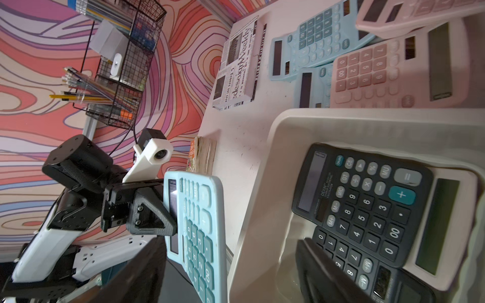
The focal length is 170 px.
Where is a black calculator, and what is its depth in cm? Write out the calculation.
Position in the image: (361, 194)
Endpoints: (348, 266), (370, 153)
Apparent span = √((370 − 348)² + (266 − 153)²) = 115 px
Actual span ≈ 15.6 cm
Depth = focal length × actual span ÷ apparent span = 170 × 15.6 ÷ 115 = 23.1 cm
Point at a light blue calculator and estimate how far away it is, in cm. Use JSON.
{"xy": [327, 36], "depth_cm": 34.8}
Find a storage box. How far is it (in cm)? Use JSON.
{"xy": [410, 130], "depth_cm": 15.9}
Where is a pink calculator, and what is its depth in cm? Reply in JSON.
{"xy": [411, 71], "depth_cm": 23.9}
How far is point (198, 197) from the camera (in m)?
0.17
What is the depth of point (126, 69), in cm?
48.0
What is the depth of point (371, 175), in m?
0.23
